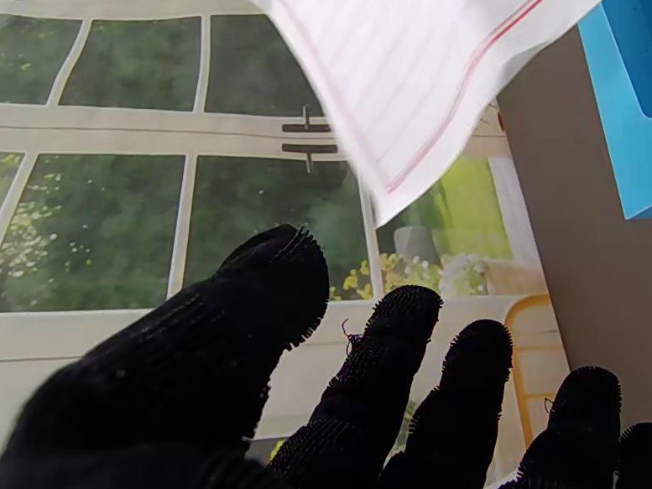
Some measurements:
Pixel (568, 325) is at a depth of 47 centimetres.
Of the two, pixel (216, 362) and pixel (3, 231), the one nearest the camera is pixel (216, 362).
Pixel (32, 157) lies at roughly 55 centimetres from the camera.
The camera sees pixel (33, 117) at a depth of 57 centimetres.
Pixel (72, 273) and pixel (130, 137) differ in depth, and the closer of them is pixel (72, 273).
